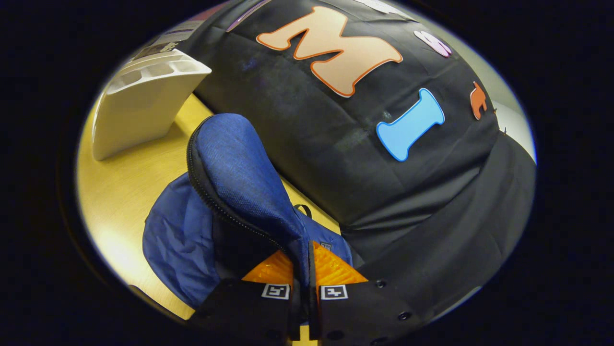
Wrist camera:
Relative to the camera, the spot at (405, 169) sits at a depth of 17.6 in.
Along the camera's viewing axis, the spot at (433, 167) is 17.2 in out.
The spot at (215, 105) is more remote from the camera than the spot at (272, 273) by 12.6 in.
The camera depth at the spot at (406, 268) is 19.2 in.
